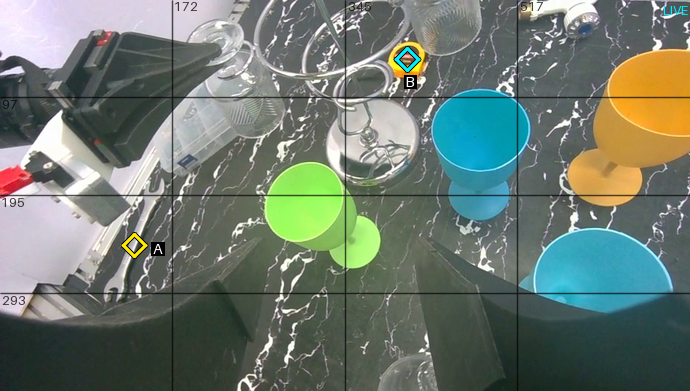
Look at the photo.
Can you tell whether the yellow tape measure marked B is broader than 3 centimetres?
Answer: yes
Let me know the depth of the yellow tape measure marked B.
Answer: 54.7 centimetres
